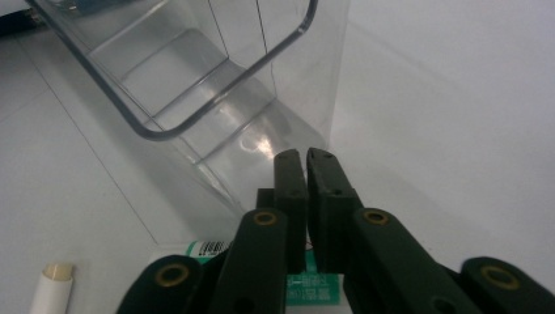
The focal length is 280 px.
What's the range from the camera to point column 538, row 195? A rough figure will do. around 0.12 m
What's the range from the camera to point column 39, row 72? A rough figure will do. around 0.19 m
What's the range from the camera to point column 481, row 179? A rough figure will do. around 0.13 m
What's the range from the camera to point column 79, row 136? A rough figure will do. around 0.16 m
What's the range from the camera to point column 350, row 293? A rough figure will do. around 0.07 m
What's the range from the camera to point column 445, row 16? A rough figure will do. around 0.17 m
